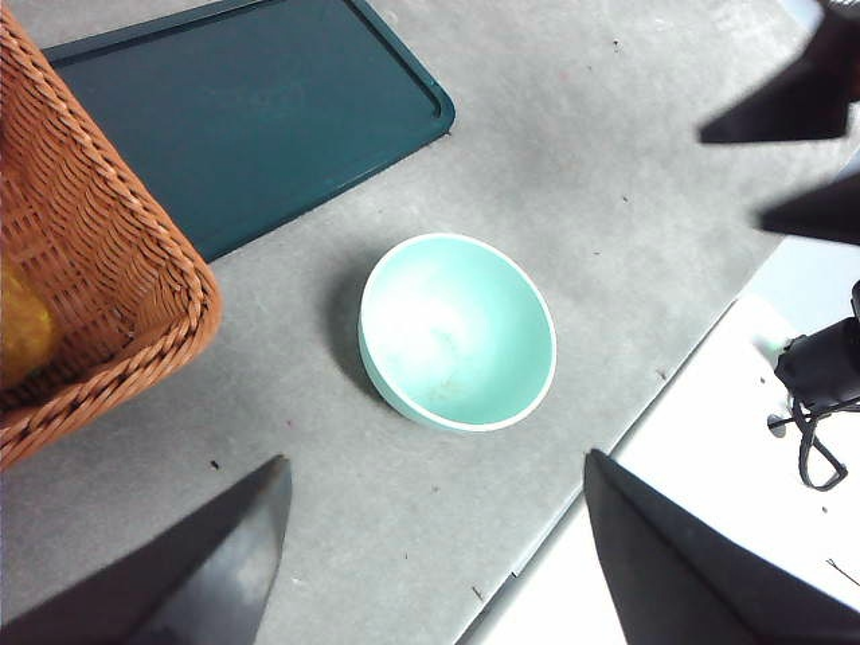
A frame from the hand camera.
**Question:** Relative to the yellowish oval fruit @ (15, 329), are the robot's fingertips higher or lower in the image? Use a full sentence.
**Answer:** The robot's fingertips are lower in the image.

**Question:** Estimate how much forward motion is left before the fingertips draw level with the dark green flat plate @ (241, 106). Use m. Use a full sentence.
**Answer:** For the fingertips to be even with the dark green flat plate @ (241, 106), the arm must advance 0.326 m.

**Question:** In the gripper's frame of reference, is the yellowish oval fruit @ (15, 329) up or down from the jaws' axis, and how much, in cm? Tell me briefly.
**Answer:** You'd move 2.4 cm down.

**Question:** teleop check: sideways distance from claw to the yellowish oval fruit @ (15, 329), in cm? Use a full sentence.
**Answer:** The side offset from the fingertips to the yellowish oval fruit @ (15, 329) works out to 18.4 cm to the left.

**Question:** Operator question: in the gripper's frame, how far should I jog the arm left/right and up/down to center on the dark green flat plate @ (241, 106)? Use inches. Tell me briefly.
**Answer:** You'd move 5.2 in to the left and 2.5 in up.

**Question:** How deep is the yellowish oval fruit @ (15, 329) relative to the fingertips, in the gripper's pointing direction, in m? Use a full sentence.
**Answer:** To be level with the yellowish oval fruit @ (15, 329), the gripper must still advance 0.141 m.

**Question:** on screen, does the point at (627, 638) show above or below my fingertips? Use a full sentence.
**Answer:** The point at (627, 638) appears below the fingertips in the image.

